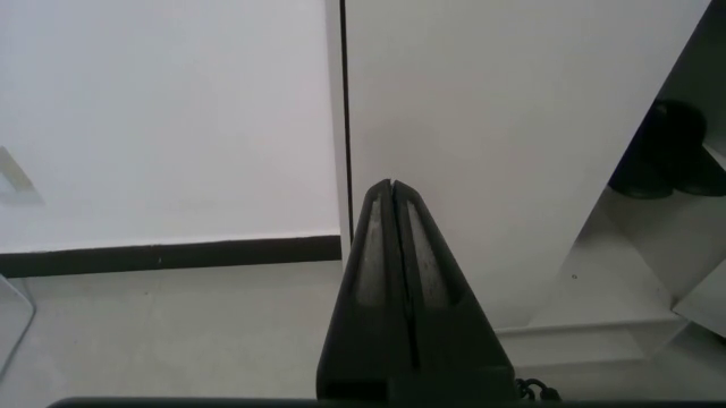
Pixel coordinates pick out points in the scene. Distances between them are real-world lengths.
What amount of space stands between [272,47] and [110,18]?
178 mm

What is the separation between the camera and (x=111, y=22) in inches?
16.38

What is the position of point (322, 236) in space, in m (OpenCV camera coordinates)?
(-0.065, 0.047, 0.656)

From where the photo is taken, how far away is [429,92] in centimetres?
23.0

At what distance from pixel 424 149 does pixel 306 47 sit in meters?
0.265

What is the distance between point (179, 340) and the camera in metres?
0.591

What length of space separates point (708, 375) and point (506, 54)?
62.9cm

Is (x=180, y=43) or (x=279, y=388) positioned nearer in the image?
(x=180, y=43)

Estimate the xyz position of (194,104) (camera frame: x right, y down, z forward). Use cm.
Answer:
(-21.6, -13.7, 48.7)

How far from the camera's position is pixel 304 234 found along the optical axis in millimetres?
654

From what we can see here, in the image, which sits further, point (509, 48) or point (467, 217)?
point (467, 217)

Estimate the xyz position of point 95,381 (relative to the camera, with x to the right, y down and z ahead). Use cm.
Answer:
(-39.0, 25.4, 54.9)

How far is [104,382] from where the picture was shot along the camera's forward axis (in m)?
0.547

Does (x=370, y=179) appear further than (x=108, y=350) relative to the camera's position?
No

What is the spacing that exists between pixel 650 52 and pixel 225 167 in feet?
1.644

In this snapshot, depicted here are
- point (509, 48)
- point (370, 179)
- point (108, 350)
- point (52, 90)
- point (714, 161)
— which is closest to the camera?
point (509, 48)

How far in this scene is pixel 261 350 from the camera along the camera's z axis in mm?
576

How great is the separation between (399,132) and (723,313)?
466 mm

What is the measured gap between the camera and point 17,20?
0.411 meters

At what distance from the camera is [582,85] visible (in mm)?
239

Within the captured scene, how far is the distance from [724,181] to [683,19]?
23.5 centimetres

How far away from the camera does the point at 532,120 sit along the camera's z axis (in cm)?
25.4

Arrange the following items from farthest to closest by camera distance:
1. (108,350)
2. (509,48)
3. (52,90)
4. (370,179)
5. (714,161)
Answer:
(108,350)
(52,90)
(714,161)
(370,179)
(509,48)
